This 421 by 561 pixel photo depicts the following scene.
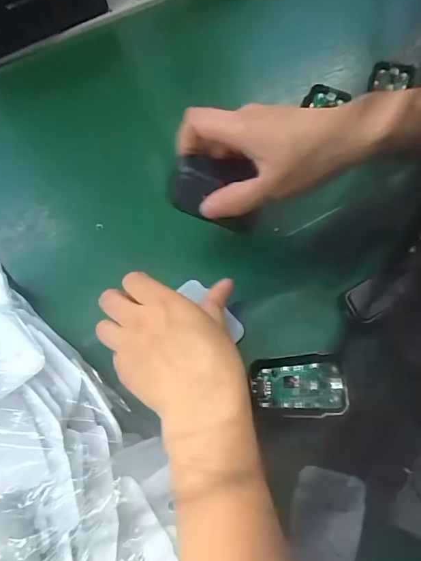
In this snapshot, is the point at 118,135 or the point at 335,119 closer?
the point at 335,119

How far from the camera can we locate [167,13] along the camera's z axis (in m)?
0.550

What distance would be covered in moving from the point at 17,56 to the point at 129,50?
14.4cm

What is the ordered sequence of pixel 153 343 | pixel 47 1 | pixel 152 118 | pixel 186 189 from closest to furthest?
pixel 153 343 < pixel 186 189 < pixel 47 1 < pixel 152 118

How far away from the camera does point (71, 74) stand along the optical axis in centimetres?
55.7

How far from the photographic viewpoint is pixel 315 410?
0.259 metres

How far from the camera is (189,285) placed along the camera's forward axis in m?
0.339

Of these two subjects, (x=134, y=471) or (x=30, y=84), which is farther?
(x=30, y=84)

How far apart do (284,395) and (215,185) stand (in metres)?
0.158

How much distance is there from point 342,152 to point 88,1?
1.437 ft

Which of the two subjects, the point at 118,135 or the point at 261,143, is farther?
the point at 118,135

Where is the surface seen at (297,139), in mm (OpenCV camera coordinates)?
(57, -88, 253)

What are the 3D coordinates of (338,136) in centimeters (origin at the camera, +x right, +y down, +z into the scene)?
(8.3, -8.9, 24.8)

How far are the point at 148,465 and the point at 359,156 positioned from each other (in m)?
0.244

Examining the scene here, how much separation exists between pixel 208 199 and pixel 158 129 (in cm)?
50.8

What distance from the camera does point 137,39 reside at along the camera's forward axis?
561 mm

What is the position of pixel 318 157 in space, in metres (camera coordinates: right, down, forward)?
(0.071, -0.077, 0.252)

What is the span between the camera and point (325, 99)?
395mm

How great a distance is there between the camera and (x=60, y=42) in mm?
525

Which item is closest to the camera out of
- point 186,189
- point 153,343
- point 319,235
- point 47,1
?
point 153,343

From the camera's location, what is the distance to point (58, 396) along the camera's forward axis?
0.894 feet

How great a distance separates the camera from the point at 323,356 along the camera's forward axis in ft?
0.893

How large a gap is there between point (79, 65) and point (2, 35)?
90 millimetres
